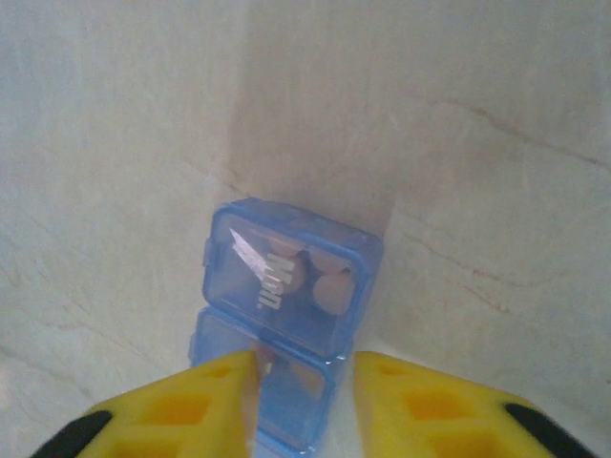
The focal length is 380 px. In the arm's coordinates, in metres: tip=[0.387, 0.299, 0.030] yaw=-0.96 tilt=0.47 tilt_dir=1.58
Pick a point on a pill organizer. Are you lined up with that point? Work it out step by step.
Pill organizer: pixel (291, 272)
Going straight down, the gripper lands at: (307, 371)
Gap right in the image ≈ -0.002 m
Gap up in the image ≈ 0.027 m
Image right, in the arm's axes = (cos(yaw), sin(yaw)) = (cos(-0.96), sin(-0.96)) = (0.574, -0.819)
Image up, in the arm's axes = (-sin(yaw), cos(yaw)) = (0.819, 0.574)
Move = gap right * image right + gap up * image up = -0.002 * (0.574, -0.819) + 0.027 * (0.819, 0.574) = (0.021, 0.017) m
Target = tip + move = (0.387, 0.299) + (0.021, 0.017) = (0.408, 0.316) m
Length of the move = sqrt(0.021^2 + 0.017^2) = 0.027 m
Lined up (within 0.02 m)? 0.027 >= 0.02, so no
